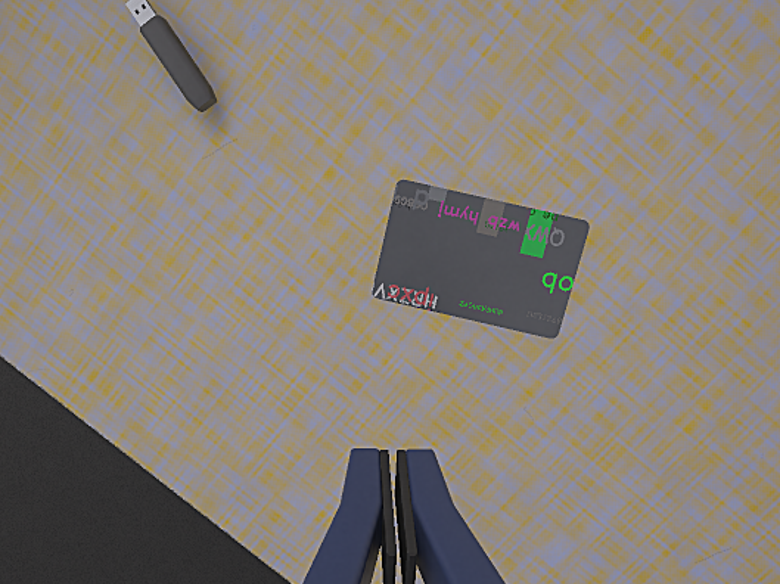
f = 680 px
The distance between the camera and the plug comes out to 0.285 metres.
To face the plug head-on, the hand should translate 0.083 metres to the left and 0.067 metres up.
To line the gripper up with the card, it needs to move 0.049 metres to the right.
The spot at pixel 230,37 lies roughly 0.224 metres from the fingertips.
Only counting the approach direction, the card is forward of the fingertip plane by 0.169 metres.
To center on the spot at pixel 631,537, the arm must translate right.
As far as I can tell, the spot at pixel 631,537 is 0.323 metres from the camera.
